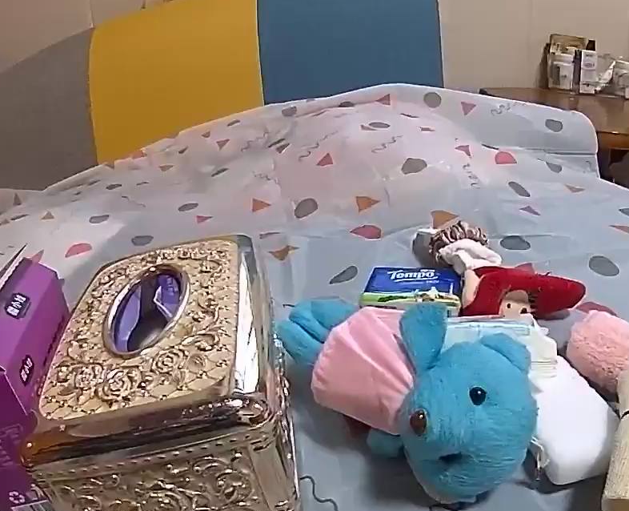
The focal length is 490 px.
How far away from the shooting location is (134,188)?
32.37 inches

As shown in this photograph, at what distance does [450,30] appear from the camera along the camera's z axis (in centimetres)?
122.5

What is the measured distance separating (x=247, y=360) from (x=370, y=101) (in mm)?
736

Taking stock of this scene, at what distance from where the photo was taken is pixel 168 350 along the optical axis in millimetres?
207

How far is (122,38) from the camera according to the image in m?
0.963

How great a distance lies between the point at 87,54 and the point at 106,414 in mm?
1046

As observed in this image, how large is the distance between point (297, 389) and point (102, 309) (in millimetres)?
137

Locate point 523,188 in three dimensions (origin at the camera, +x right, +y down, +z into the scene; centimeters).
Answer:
(25.7, -9.4, 58.0)

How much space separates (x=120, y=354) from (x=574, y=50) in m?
1.409

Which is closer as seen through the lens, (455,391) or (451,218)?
(455,391)

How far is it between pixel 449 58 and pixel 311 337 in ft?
3.959

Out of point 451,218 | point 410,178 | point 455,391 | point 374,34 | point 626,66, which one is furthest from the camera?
point 626,66

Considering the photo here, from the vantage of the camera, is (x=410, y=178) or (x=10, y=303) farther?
(x=410, y=178)

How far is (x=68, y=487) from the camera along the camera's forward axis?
17.8 centimetres

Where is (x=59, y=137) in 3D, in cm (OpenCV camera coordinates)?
(-58.2, -29.5, 99.3)

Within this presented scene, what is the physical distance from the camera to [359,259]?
458mm

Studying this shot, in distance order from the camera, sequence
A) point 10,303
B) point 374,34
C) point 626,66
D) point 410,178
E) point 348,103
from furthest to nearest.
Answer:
point 626,66 → point 374,34 → point 348,103 → point 410,178 → point 10,303

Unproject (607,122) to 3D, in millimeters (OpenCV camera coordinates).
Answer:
(592, -321, 893)

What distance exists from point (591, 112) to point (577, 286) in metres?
0.853

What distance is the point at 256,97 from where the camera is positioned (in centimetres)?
98.8

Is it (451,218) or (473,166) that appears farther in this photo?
(473,166)

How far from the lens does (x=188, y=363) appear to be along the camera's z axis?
19.9 cm

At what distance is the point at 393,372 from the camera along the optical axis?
0.229 m
